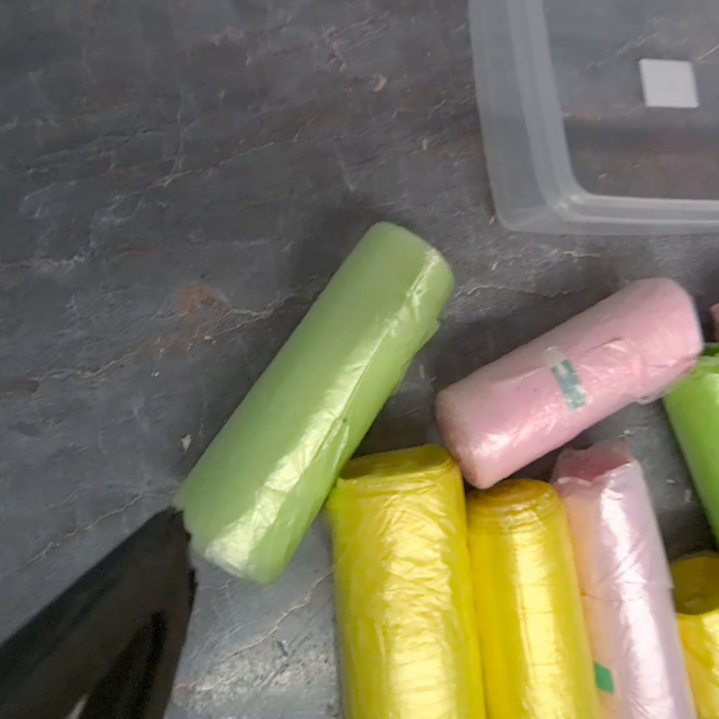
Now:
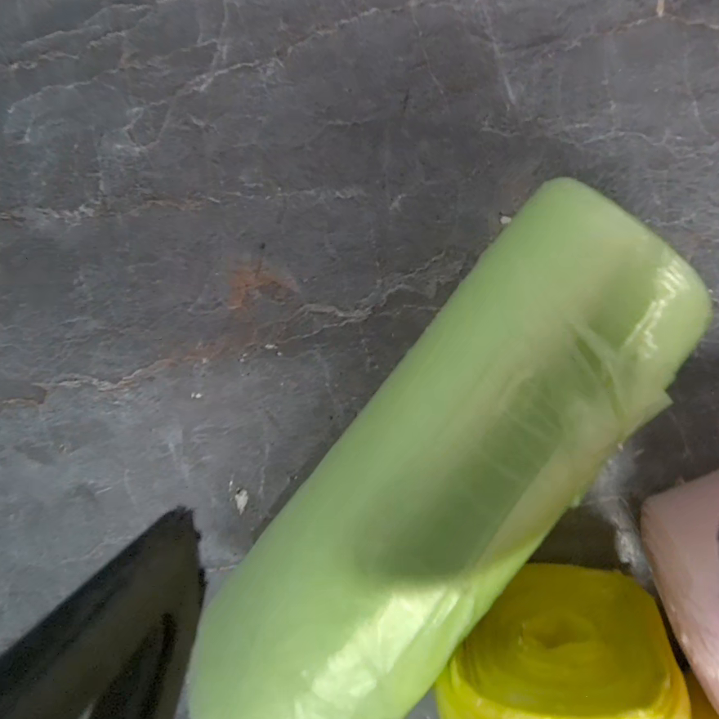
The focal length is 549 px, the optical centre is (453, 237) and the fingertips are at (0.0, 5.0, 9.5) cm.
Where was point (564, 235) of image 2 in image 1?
[383, 243]
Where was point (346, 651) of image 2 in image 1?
[283, 462]
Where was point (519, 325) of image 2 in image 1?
[363, 291]
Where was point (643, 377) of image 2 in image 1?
[424, 303]
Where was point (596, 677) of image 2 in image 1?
[413, 466]
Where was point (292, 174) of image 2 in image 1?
[223, 232]
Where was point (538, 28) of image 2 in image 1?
[363, 154]
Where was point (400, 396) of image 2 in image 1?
[303, 334]
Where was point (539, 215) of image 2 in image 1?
[373, 236]
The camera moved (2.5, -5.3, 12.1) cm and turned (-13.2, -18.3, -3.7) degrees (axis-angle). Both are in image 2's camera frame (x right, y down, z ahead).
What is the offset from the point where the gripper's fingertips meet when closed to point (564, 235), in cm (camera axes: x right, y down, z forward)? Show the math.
Match in image 1: (383, 243)
Lens distortion: small
Corrected for the turn = (383, 243) rotated by (13.2, 18.3, 3.7) degrees = (565, 114)
Disparity in y = 114 - 235 = -121 px
Pixels from centre = 114 - 237 = -123 px
Depth = (focal length * move down - pixels from centre * move ahead) / disparity = (549 * (-5.3) - (-123) * 12.1) / (-121) = (-2909.7 - (-1488.3)) / (-121) = -1421.4 / (-121) = 11.7 cm
Right of the camera = (x - centre x) * depth / focal length = (564 - 453) * 11.7 / 549 = 2.4 cm
Down from the camera = (y - centre y) * depth / focal length = (235 - 237) * 11.7 / 549 = 0.0 cm
Offset = (right, down, depth) - fingertips = (2.4, 0.0, 11.7) - (0.0, 5.0, 9.5) = (2.4, -5.0, 2.2) cm
Between the fingers? no
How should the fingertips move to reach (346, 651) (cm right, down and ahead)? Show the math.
Match in image 1: (283, 462)
Lens distortion: small
Corrected for the turn = (283, 462) rotated by (13.2, 18.3, 3.7) degrees = (460, 313)
Disparity in y = 313 - 651 = -338 px
Pixels from centre = 313 - 237 = 76 px
Depth = (focal length * move down - pixels from centre * move ahead) / disparity = (549 * (-5.3) - 76 * 12.1) / (-338) = (-2909.7 - 919.6) / (-338) = -3829.3 / (-338) = 11.3 cm
Right of the camera ~ -2.2 cm
Down from the camera ~ 8.0 cm
Offset = (right, down, depth) - fingertips = (-2.2, 8.0, 11.3) - (0.0, 5.0, 9.5) = (-2.2, 3.0, 1.8) cm
Between the fingers? no
